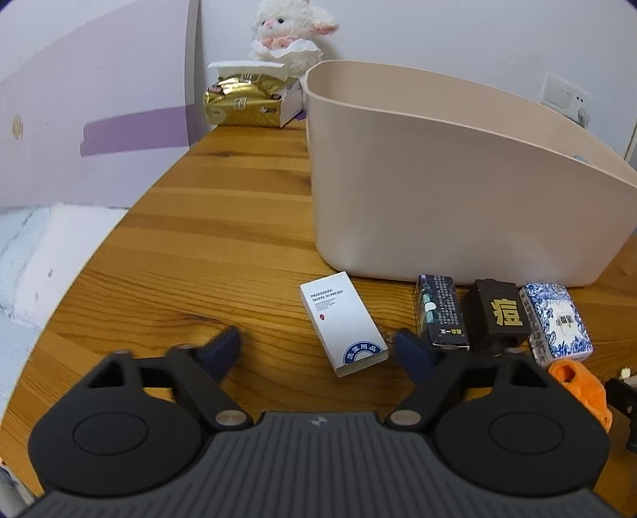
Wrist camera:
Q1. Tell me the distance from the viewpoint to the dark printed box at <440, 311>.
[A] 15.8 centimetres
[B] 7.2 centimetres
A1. [A]

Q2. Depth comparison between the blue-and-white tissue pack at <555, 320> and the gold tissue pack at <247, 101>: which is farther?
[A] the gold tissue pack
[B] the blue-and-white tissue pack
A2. [A]

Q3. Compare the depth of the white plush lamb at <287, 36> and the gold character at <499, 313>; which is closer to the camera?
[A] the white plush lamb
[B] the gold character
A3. [B]

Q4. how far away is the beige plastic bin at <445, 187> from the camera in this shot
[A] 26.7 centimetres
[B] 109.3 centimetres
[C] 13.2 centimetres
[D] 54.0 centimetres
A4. [C]

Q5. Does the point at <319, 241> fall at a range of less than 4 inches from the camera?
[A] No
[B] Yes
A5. [A]

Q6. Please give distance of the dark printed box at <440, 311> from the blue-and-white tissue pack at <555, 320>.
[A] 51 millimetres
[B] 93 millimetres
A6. [B]

